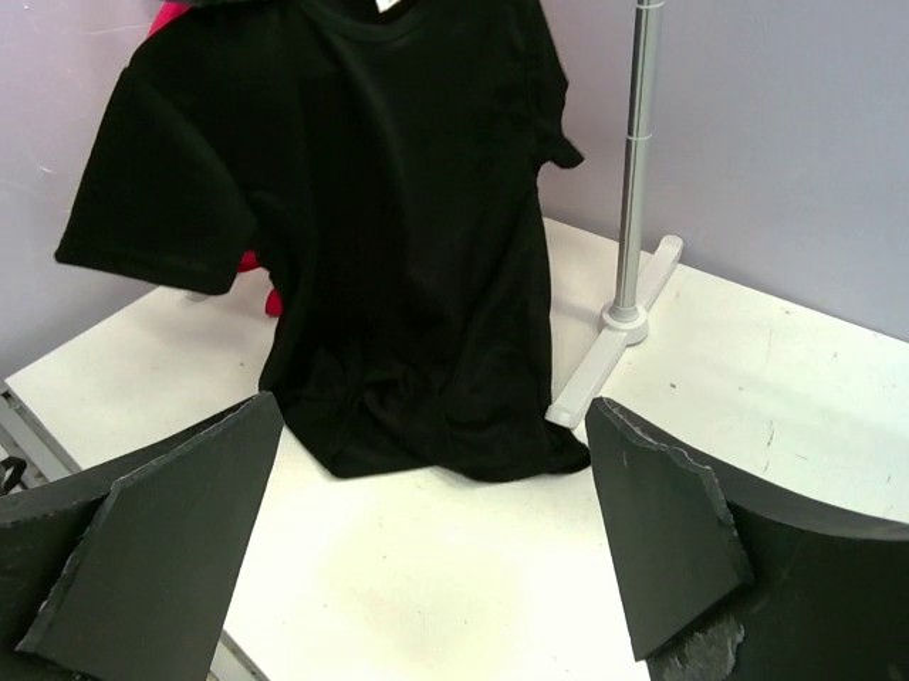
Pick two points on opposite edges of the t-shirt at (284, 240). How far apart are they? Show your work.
True size ≈ 43.4 cm
Endpoints: (63, 240), (544, 240)
Apparent size = 544 - 63 = 481 px
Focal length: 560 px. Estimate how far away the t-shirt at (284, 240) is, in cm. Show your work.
Depth = focal length × true size / apparent size = 560 × 43.4 / 481 = 50.5 cm
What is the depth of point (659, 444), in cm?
10.7
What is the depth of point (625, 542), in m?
0.119
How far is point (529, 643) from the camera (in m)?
0.458
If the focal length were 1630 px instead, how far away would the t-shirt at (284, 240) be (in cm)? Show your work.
Depth = focal length × true size / apparent size = 1630 × 43.4 / 481 = 147.1 cm
